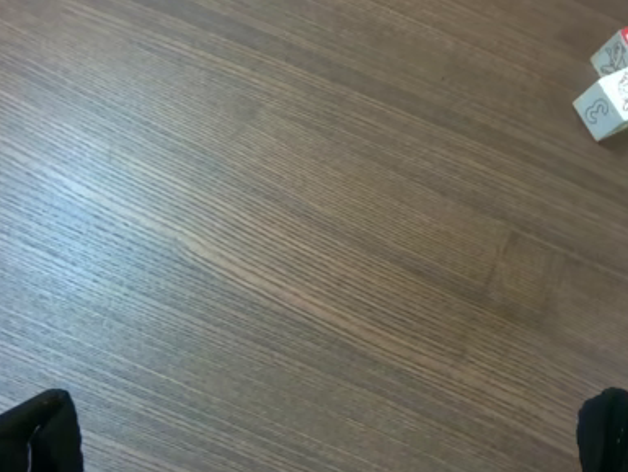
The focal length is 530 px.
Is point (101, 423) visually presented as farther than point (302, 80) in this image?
No

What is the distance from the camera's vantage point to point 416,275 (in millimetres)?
289

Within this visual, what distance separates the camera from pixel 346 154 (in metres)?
0.304

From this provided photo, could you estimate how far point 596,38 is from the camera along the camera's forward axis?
351mm

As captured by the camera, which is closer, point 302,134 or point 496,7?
point 302,134

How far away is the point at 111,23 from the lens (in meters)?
0.310

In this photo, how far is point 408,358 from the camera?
27.6cm

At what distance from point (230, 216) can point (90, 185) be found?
0.074 m

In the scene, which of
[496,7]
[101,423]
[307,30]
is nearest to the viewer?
[101,423]

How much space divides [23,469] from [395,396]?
21.1cm

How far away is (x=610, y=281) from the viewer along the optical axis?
301 mm

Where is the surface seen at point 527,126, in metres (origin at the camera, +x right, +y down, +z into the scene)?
(0.134, -0.069, 0.324)

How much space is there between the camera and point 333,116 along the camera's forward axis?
310 millimetres

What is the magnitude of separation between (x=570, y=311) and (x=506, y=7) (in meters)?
0.205

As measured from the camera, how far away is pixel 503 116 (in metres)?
0.324

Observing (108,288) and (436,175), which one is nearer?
(108,288)

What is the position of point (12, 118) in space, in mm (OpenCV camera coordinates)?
(-160, -62, 286)

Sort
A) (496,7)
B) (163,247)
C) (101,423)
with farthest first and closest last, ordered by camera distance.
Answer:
(496,7) > (163,247) > (101,423)

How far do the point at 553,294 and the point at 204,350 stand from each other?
194 millimetres

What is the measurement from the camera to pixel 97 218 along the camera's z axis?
0.908 ft

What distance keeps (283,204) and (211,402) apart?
108mm

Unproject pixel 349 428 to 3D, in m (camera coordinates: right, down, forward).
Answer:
(0.018, 0.095, 0.263)

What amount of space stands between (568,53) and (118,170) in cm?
29.4
